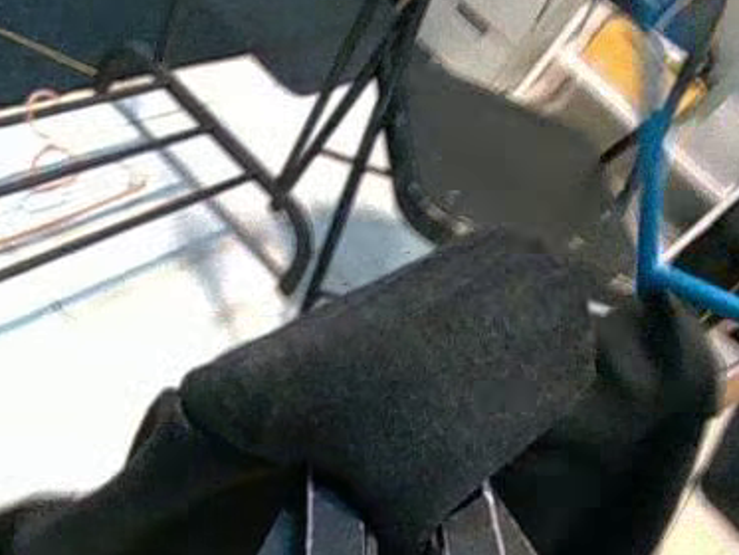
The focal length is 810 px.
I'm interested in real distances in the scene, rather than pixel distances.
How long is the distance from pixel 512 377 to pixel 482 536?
19 mm

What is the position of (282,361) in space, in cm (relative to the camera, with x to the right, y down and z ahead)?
(-1.0, 1.0, 9.0)

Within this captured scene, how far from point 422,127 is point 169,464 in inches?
36.49

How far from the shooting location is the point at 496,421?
0.293ft

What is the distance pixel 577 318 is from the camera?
99mm

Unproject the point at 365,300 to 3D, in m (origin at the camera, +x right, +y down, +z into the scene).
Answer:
(-0.001, 0.003, 0.100)

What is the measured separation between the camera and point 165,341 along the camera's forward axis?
42.95 inches

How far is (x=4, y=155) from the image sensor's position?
1.175m

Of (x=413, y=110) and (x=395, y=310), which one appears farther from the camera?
(x=413, y=110)

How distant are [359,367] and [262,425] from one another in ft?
0.041

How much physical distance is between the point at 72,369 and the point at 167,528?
0.942 metres

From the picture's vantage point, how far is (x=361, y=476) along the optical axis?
83 millimetres

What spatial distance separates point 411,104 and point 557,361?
0.972m

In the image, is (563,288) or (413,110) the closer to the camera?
(563,288)

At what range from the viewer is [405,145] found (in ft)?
3.158

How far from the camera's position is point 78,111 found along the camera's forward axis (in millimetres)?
1317

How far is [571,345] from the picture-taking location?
9.7 centimetres

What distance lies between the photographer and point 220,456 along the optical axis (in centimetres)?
10.1

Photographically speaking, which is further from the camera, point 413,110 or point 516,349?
point 413,110

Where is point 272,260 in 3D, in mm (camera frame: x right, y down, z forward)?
(-158, -26, 1313)

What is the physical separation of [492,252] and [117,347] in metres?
1.008
